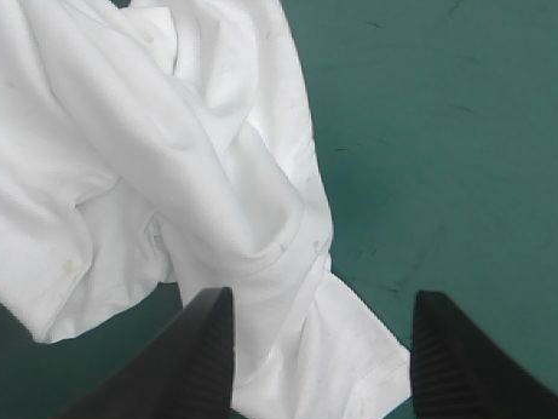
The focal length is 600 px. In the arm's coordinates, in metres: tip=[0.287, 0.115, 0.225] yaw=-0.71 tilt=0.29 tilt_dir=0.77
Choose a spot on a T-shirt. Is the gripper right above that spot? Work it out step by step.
T-shirt: pixel (308, 386)
Going straight down, the gripper lands at: (310, 230)
Gap right in the image ≈ 0.000 m
Gap up in the image ≈ -0.065 m
Image right, in the arm's axes = (cos(yaw), sin(yaw)) = (cos(-0.71), sin(-0.71)) = (0.758, -0.652)
Image up, in the arm's axes = (-sin(yaw), cos(yaw)) = (0.652, 0.758)
Move = gap right · image right + gap up · image up = 0.000 · (0.758, -0.652) + (-0.065) · (0.652, 0.758) = (-0.042, -0.049) m
Goal = tip + move = (0.287, 0.115) + (-0.042, -0.049) = (0.245, 0.066) m
Distance to move = √((-0.042)² + (-0.049)²) = 0.065 m
Lined up (within 0.02 m)? 0.065 ≥ 0.02, so no
